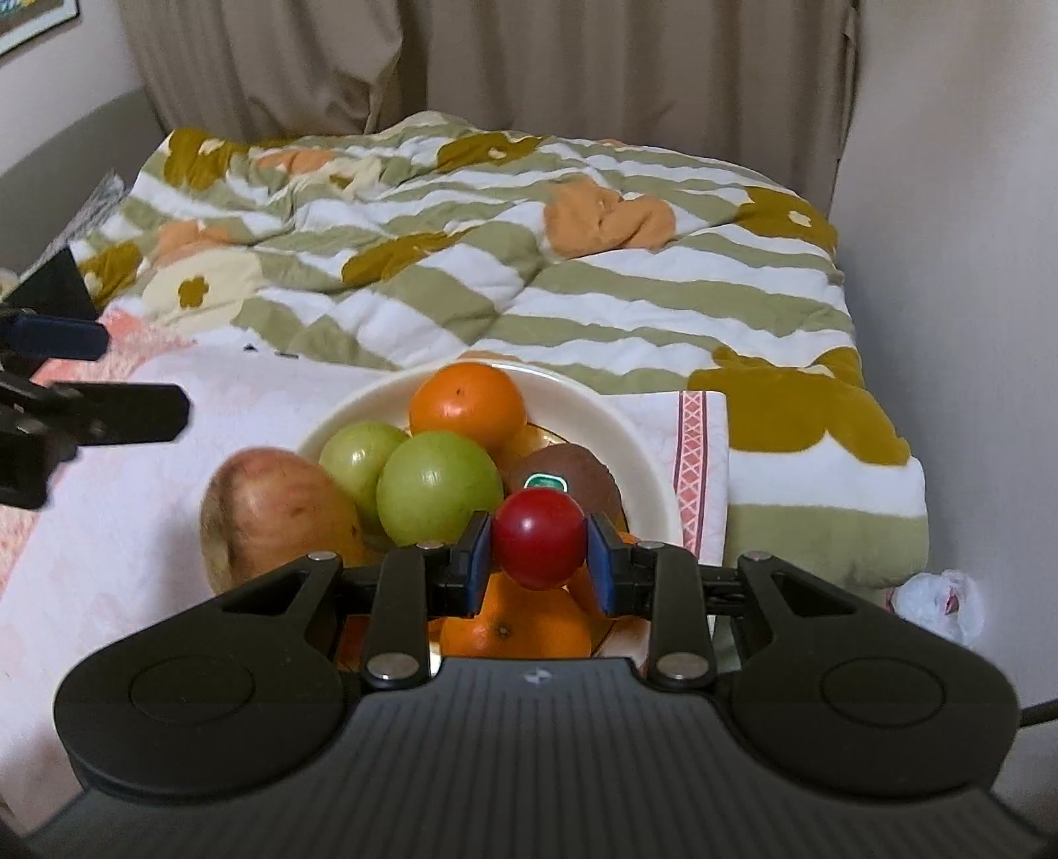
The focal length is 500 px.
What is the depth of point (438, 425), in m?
0.234
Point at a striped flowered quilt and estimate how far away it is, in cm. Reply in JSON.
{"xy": [502, 264], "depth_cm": 67.4}
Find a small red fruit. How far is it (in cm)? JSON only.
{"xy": [537, 536], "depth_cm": 13.0}
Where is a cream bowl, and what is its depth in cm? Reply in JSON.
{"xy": [631, 467], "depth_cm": 23.8}
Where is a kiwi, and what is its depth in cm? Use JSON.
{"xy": [575, 472], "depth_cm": 21.2}
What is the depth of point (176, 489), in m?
0.260
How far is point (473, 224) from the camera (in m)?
0.787
